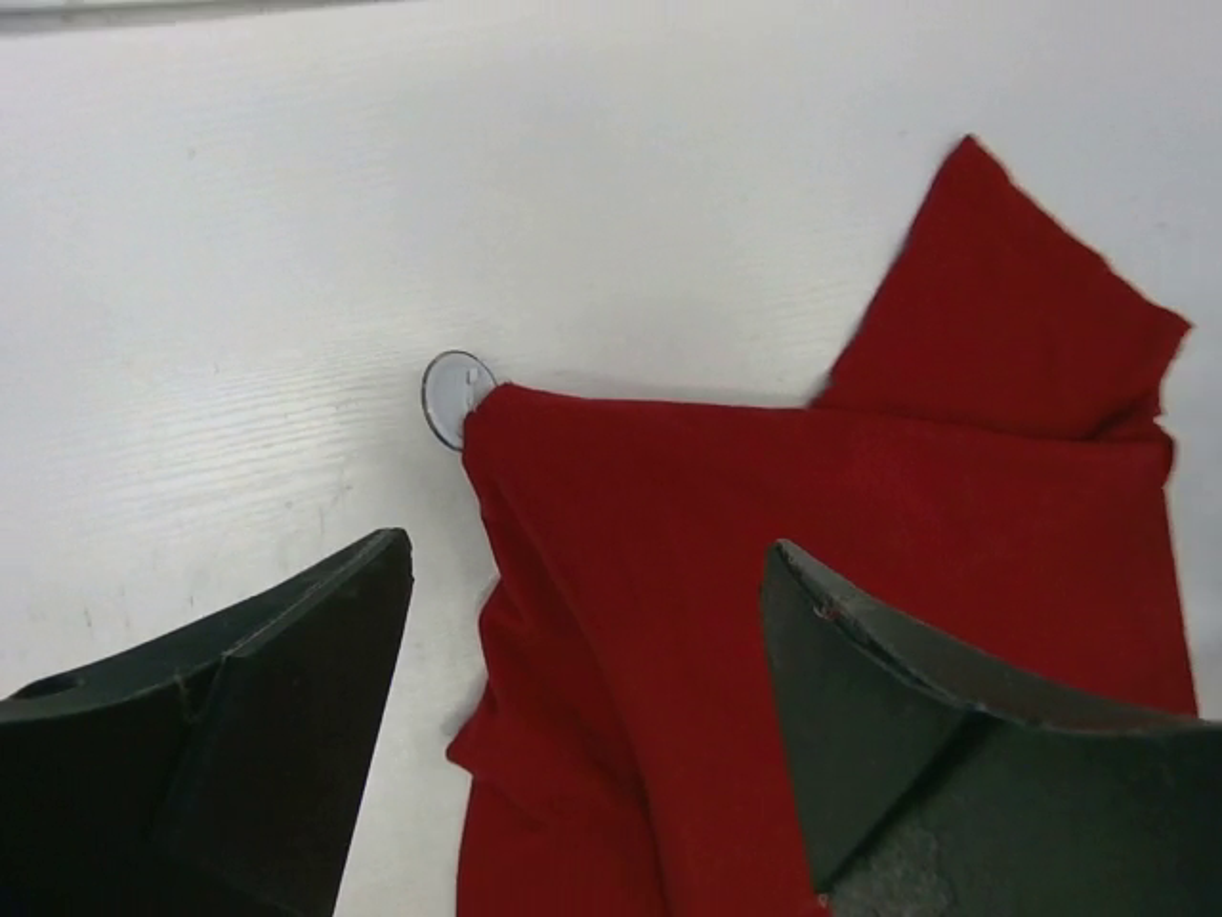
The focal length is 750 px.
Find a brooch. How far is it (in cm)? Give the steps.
Pixel: (455, 400)
Edges: (432, 430), (473, 355)
Size in the image = sqrt((473 - 432)^2 + (430 - 355)^2) = 85 px
True size: about 4.0 cm
Distance = focal length * true size / size in the image = 750 * 4.0 / 85 = 35.3 cm
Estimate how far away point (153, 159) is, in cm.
31.8
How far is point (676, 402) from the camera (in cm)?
37.7
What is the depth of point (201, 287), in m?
0.325
